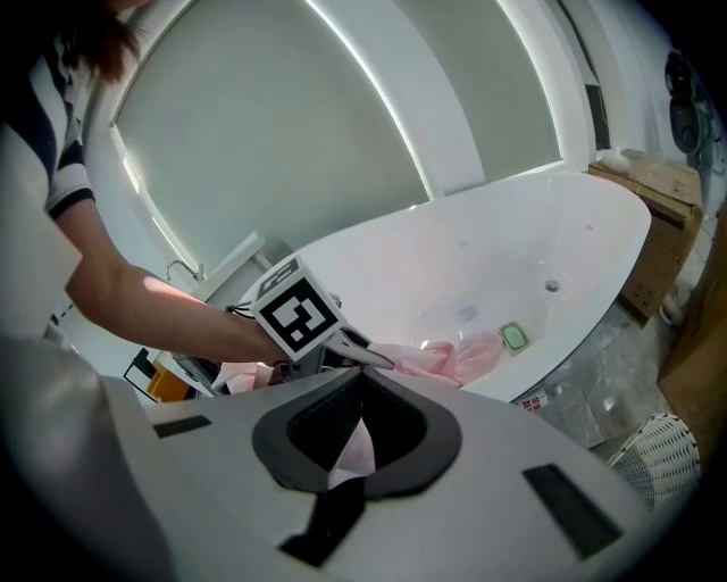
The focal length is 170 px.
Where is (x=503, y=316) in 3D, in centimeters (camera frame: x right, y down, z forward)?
(53.3, 11.8, 56.3)

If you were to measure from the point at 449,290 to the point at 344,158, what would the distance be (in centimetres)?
77.9

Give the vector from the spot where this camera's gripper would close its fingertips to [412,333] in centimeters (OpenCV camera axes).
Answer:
(20.6, 15.2, 61.0)

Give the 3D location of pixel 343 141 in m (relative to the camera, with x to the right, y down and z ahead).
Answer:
(-0.107, -0.663, 0.650)

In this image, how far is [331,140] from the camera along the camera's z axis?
2.107 ft

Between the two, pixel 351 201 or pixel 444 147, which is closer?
pixel 444 147

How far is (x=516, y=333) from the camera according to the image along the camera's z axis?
49.0 cm

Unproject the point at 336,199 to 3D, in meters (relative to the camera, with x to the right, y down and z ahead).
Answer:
(-0.150, -0.432, 0.798)

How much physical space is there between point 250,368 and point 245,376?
15 mm

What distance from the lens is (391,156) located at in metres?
0.70

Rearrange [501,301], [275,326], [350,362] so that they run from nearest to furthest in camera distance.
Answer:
[275,326], [350,362], [501,301]

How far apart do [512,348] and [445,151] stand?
767mm

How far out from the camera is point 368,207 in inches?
32.65

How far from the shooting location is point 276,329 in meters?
0.14

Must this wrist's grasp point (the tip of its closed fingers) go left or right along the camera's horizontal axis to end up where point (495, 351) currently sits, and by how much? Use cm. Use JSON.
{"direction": "right", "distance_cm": 45.4}

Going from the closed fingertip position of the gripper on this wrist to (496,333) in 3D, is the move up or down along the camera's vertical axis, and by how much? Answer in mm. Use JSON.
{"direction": "down", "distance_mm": 122}

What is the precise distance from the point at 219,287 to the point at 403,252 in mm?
686

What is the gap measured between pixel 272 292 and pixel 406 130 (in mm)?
848

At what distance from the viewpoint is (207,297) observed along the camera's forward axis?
1.319ft

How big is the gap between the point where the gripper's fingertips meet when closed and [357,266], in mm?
587

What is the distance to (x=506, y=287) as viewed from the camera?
0.64m

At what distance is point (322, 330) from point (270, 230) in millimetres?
924

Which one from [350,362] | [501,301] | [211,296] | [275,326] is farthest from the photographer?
[501,301]

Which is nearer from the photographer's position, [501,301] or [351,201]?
[501,301]

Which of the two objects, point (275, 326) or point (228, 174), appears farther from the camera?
point (228, 174)

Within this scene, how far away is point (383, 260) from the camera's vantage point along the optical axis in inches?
27.01

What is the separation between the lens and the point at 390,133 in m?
0.64
